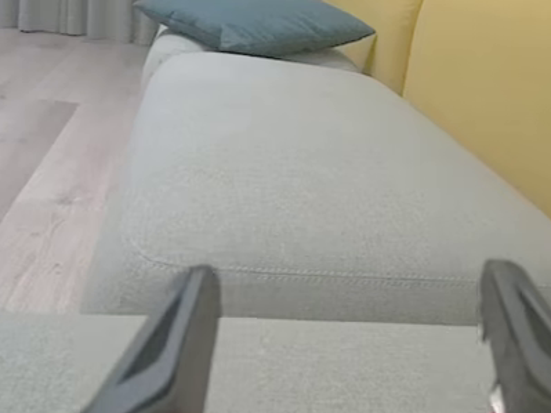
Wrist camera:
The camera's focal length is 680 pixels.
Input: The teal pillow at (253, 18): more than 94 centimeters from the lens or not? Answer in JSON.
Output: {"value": true}
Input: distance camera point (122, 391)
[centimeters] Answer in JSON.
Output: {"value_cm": 8.1}
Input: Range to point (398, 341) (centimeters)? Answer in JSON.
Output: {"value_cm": 46.5}
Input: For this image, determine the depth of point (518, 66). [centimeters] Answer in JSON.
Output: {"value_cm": 108.0}
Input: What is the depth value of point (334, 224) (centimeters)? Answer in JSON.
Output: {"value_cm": 70.0}
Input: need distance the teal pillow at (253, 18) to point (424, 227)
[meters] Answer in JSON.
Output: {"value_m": 1.114}
